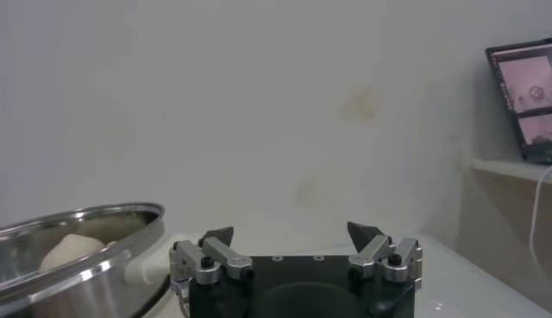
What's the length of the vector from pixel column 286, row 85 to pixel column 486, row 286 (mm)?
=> Around 523 millimeters.
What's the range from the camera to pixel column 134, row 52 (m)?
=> Around 0.60 meters.
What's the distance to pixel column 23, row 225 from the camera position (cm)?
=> Around 41 centimeters.
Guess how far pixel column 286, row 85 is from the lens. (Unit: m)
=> Around 0.63 meters.
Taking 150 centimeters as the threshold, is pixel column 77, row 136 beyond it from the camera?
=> No.
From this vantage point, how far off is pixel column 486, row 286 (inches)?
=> Around 18 inches.
